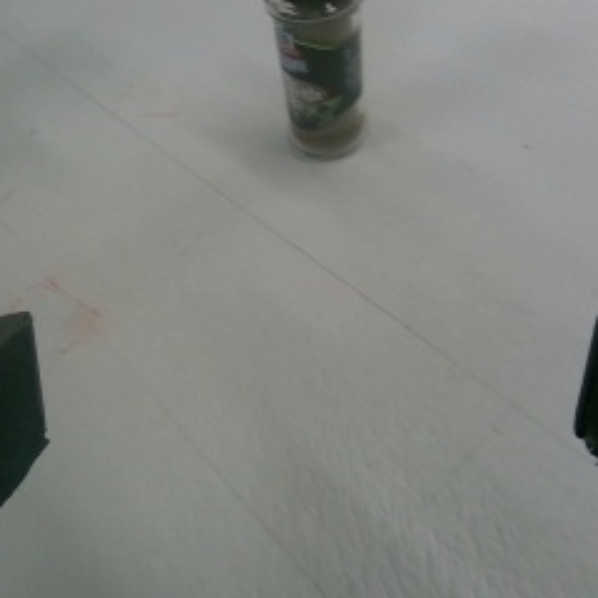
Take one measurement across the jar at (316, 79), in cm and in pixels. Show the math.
True span ≈ 3.7 cm
Opposite edges: (282, 79), (362, 79)
Span in pixels = 362 - 282 = 80 px
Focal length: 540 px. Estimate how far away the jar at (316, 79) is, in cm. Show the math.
Depth = focal length · true span / span in pixels = 540 · 3.7 / 80 = 25.0 cm
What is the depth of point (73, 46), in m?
0.384
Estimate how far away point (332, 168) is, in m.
0.276
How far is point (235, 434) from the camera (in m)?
0.206
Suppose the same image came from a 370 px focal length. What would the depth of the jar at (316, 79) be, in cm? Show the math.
Depth = focal length · true span / span in pixels = 370 · 3.7 / 80 = 17.1 cm
